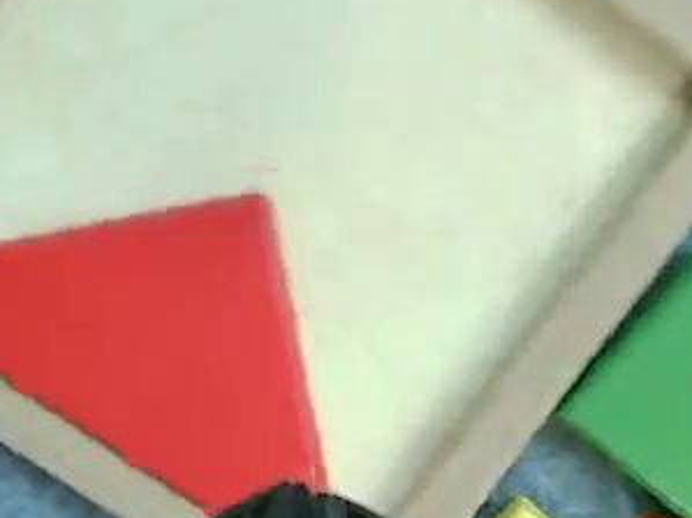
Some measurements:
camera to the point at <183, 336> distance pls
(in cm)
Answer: The camera is 16.7 cm from the point at <183, 336>.
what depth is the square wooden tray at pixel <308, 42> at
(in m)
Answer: That's 0.166 m.
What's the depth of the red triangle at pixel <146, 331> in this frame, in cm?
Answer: The red triangle at pixel <146, 331> sits about 16.8 cm away.
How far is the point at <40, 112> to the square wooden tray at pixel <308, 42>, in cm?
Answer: It comes to 4.5 cm.
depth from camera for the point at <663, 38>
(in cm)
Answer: Around 15.7 cm.
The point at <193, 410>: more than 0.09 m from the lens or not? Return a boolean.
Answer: True
